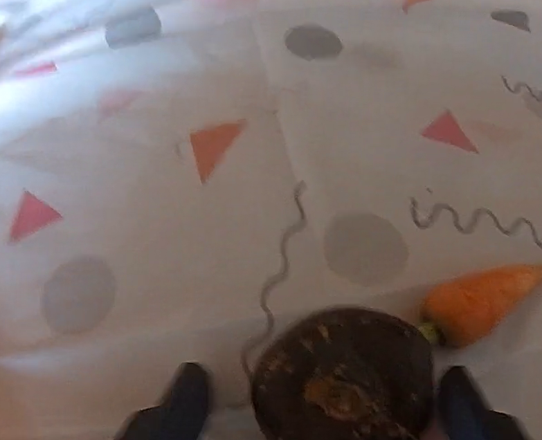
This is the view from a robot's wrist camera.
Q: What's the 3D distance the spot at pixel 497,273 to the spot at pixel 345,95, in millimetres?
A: 108mm.
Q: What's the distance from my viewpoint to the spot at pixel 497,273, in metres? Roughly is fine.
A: 0.12m.
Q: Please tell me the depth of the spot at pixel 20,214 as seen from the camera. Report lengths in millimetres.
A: 159mm.
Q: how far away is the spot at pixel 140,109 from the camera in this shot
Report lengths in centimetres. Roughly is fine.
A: 19cm.
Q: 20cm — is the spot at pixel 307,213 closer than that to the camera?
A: Yes.
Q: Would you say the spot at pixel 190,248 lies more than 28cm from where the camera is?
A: No.
